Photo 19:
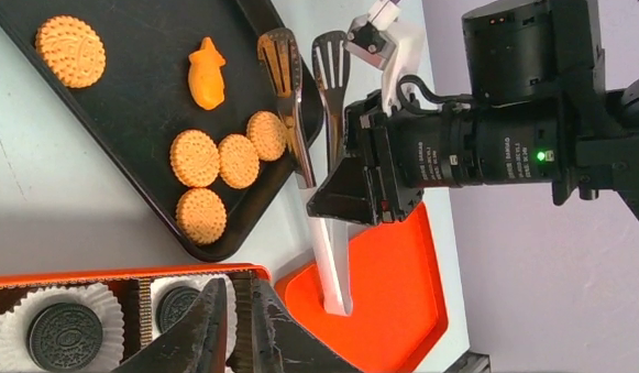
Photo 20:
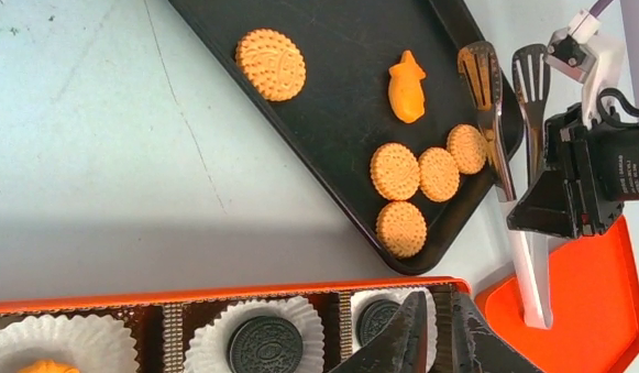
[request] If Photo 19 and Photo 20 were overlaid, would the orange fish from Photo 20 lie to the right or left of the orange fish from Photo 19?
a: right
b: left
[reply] a
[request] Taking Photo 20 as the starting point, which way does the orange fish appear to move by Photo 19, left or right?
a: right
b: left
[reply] b
